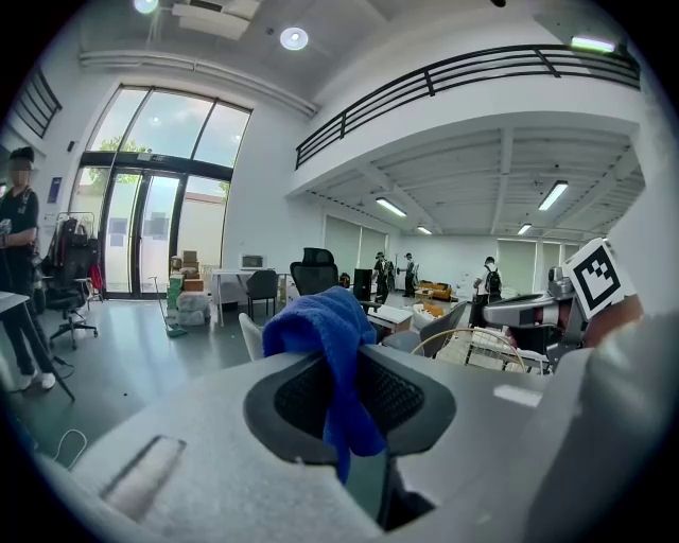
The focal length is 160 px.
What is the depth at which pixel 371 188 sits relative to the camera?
3.103 meters

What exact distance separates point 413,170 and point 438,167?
0.405 metres

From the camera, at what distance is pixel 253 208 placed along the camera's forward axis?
282.1 centimetres

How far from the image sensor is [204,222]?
241.7cm

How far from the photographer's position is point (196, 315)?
1.640 metres

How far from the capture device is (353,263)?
4932mm

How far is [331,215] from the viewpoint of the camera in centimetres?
411.6

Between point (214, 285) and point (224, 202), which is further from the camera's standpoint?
point (224, 202)

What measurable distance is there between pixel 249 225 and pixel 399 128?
290.3 cm

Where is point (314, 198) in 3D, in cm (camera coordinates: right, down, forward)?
(-64.4, -173.3, 369.5)

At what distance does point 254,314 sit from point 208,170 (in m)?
2.841

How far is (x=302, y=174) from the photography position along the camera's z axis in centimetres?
269.4

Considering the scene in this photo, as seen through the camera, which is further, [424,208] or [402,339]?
[424,208]

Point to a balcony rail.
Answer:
[467, 69]

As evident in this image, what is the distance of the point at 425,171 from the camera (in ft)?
7.133

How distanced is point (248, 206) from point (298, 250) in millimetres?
1424

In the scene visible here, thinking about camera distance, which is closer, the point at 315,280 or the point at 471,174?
the point at 315,280

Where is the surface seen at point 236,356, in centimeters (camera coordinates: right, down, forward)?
(-105.7, 88.0, 133.4)
